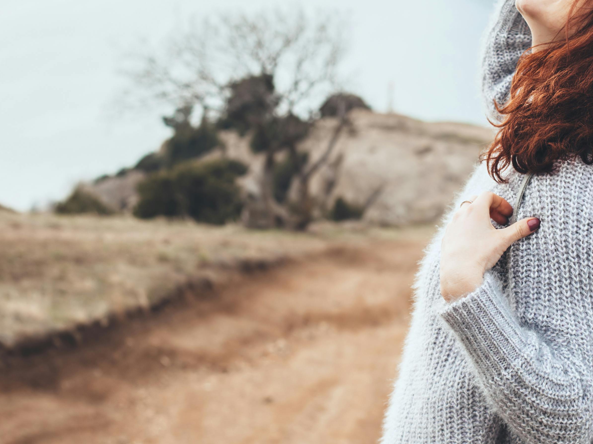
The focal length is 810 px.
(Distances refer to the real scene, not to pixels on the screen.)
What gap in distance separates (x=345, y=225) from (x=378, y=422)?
393 inches

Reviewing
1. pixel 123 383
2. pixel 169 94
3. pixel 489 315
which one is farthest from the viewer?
pixel 169 94

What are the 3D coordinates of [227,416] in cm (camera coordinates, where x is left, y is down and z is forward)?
(70, 208, 931)

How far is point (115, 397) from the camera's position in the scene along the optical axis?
9.53m

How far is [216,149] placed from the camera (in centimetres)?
3078

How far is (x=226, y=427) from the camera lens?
904 cm

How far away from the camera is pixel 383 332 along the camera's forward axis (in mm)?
12079

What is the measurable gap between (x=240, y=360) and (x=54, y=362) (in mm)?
2178

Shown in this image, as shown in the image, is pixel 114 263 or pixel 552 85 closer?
pixel 552 85

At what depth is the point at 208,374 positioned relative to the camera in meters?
10.3

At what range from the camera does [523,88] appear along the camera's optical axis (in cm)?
177

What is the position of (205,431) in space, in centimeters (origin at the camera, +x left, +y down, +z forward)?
(89, 214, 894)

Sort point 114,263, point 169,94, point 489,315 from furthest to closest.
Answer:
1. point 169,94
2. point 114,263
3. point 489,315

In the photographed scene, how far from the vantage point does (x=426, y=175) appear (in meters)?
26.3

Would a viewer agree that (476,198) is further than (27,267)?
No

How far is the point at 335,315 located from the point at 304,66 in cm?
1160

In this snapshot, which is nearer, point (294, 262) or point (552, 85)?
point (552, 85)

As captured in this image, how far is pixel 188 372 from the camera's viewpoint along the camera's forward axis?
10304 millimetres

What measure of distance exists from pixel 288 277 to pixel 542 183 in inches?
483

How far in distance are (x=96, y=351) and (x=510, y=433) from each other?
8940 mm

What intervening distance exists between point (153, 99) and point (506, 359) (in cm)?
1968

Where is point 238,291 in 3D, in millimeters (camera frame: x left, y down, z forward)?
(828, 1031, 12810)

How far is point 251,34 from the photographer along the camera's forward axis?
2072 centimetres
